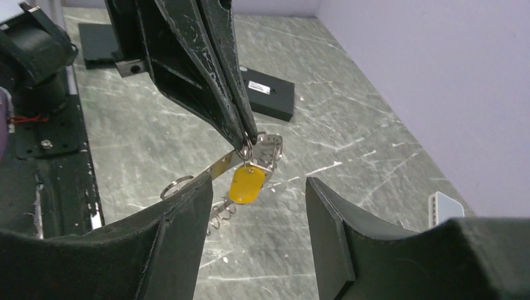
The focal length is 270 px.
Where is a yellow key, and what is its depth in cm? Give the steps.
Position in the image: (249, 175)
Edges: (232, 180), (260, 189)
Apparent size = sqrt((260 - 232)^2 + (189 - 180)^2) = 29 px
Actual size: about 2.0 cm
Depth = focal length * actual size / apparent size = 270 * 2.0 / 29 = 18.6 cm
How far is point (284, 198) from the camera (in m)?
0.475
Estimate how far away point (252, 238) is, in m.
0.416
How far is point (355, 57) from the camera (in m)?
0.820
